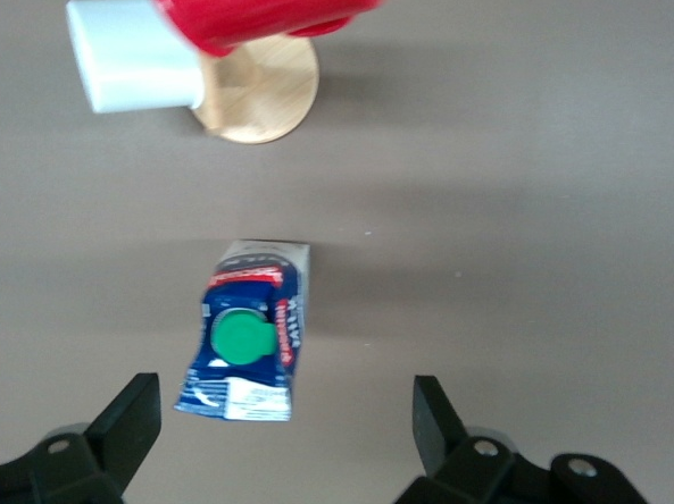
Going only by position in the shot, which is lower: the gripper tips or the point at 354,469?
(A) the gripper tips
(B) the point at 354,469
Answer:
(B) the point at 354,469
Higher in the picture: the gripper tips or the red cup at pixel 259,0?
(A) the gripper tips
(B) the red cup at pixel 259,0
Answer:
(B) the red cup at pixel 259,0
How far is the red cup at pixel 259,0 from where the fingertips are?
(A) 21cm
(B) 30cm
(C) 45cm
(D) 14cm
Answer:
(D) 14cm
